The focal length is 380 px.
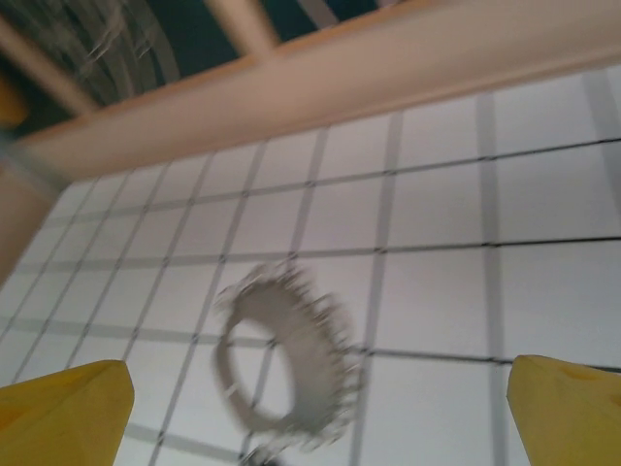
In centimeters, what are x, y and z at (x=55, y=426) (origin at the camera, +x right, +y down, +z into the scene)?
(-4.6, 3.4, 6.8)

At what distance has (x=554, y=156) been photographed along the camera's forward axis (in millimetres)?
350

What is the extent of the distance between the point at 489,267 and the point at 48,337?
58.2 centimetres

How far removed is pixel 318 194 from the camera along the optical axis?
1.501 feet

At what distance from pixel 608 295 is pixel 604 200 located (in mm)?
84

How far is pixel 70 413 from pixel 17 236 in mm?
874

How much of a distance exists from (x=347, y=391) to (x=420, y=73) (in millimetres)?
364

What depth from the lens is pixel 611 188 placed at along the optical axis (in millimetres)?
312

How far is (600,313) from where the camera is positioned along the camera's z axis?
270mm

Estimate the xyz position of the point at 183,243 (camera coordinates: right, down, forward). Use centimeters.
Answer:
(-17.2, 0.8, 52.1)

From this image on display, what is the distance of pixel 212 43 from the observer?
0.48 m

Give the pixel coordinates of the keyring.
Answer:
(317, 389)

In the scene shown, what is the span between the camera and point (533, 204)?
33.5 centimetres

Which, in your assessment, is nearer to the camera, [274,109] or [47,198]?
[274,109]

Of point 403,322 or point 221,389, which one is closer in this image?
point 403,322

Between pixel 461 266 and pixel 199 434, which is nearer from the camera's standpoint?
pixel 461 266

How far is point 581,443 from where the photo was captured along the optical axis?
0.226 ft

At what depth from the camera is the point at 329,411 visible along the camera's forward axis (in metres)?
0.32
